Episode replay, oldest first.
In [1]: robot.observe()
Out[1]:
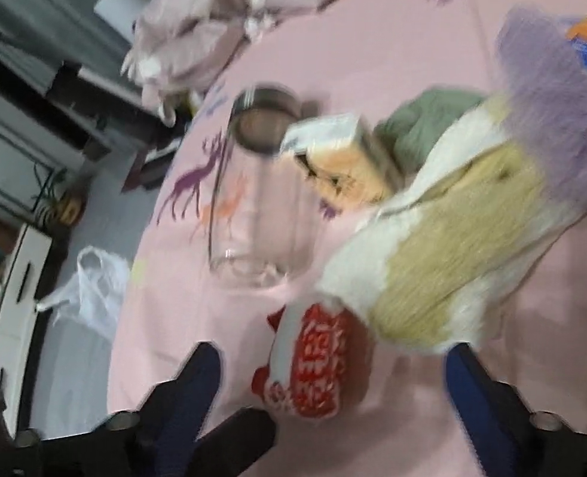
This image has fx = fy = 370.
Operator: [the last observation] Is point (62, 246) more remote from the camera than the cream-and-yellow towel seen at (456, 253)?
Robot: yes
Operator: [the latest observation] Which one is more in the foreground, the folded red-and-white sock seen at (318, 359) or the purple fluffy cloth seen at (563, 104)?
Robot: the purple fluffy cloth
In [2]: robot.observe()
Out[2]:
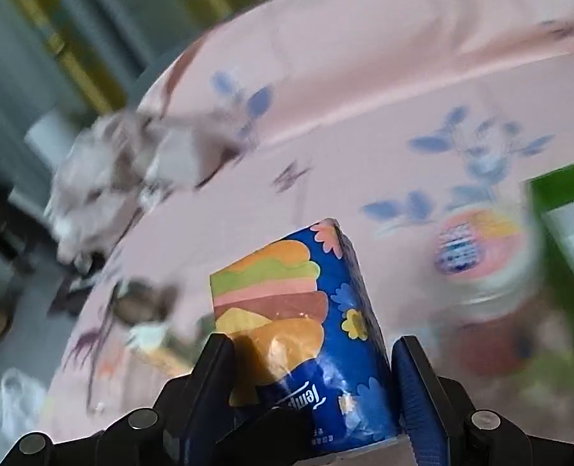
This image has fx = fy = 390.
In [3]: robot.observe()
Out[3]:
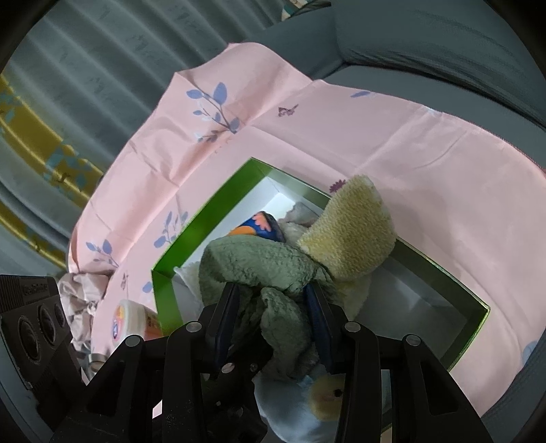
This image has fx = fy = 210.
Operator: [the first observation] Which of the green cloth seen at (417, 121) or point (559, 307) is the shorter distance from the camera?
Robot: point (559, 307)
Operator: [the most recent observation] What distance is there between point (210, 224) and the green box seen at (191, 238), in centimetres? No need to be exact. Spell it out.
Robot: three centimetres
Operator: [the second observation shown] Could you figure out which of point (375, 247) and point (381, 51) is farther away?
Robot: point (381, 51)
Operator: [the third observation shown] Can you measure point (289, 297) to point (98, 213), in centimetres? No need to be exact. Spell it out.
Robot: seventy centimetres
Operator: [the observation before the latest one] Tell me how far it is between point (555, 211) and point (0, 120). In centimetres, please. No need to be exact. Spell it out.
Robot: one hundred seventy-five centimetres
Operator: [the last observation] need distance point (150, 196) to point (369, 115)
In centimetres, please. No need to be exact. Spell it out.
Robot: fifty-nine centimetres
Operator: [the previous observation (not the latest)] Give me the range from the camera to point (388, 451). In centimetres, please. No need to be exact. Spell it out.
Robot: twenty-three centimetres
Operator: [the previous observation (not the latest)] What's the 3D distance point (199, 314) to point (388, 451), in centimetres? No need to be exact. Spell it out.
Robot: twenty-seven centimetres
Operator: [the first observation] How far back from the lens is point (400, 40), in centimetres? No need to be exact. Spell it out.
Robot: thirty-two centimetres
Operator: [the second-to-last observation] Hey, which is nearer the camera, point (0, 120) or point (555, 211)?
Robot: point (555, 211)
